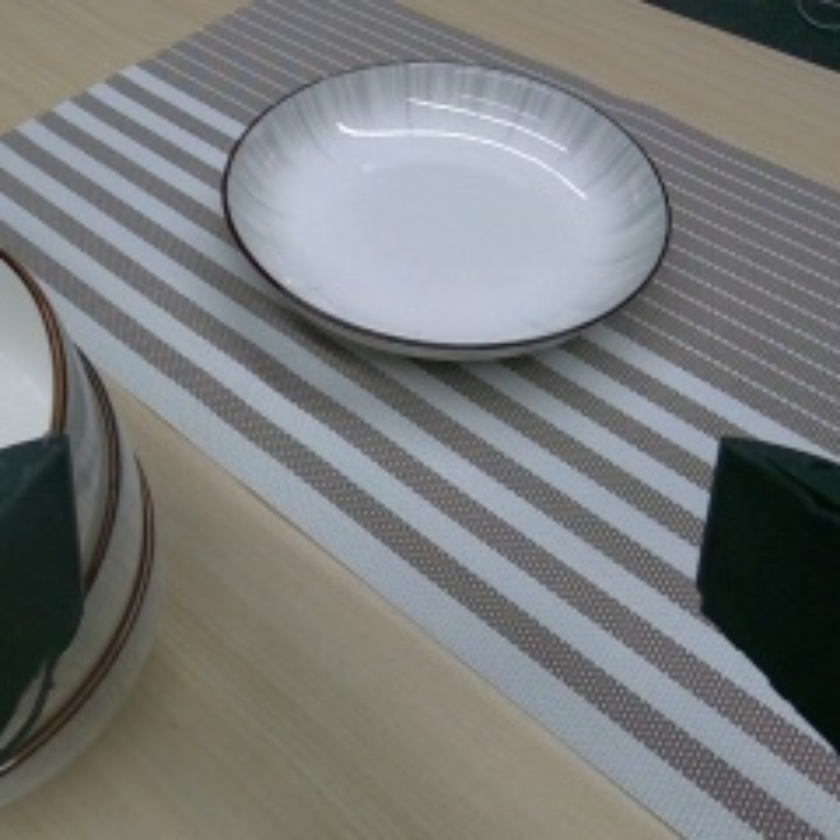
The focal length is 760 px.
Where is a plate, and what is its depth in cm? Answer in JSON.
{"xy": [446, 204], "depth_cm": 34.3}
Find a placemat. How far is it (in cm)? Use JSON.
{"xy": [491, 481], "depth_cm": 26.9}
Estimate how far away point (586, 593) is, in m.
0.245
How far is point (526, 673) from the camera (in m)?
0.231
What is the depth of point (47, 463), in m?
0.082
